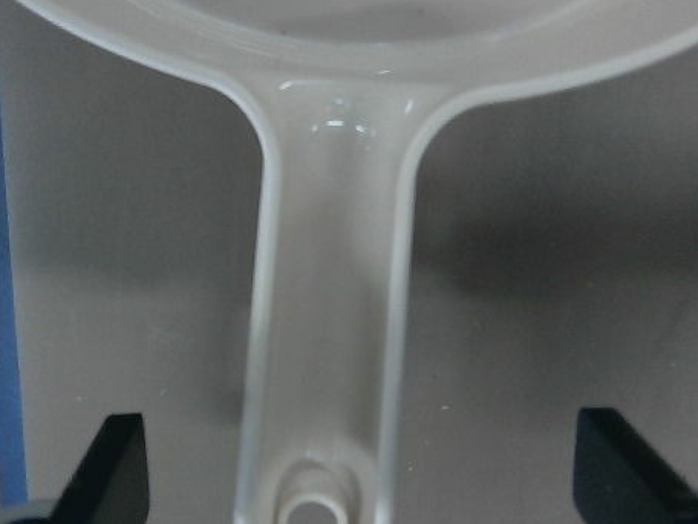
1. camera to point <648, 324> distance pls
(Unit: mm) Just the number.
221
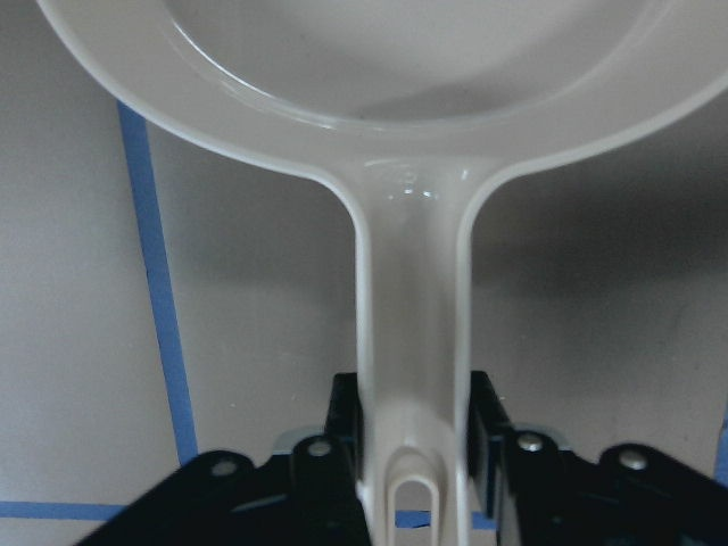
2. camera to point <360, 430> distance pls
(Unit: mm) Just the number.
139
